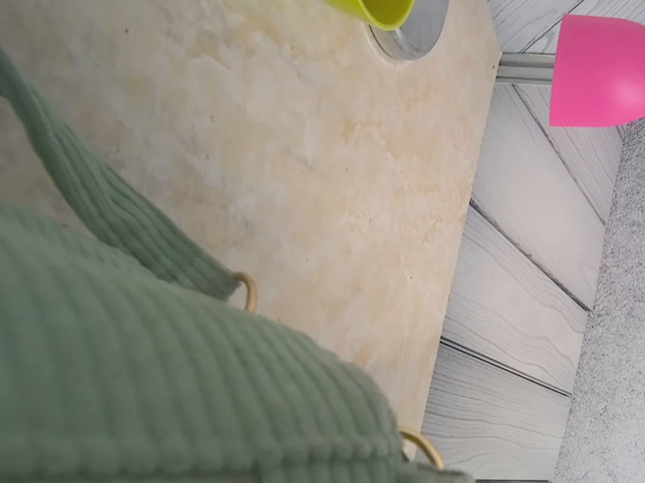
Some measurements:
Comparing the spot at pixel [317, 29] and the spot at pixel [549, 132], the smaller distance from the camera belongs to the spot at pixel [317, 29].
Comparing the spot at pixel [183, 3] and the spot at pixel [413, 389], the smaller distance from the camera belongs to the spot at pixel [183, 3].
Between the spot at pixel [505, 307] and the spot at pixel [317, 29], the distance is 19.5 in.
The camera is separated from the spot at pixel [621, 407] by 22.6 in.
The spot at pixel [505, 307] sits 26.7 in from the camera.
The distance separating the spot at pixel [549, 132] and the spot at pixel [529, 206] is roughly 4.4 in.
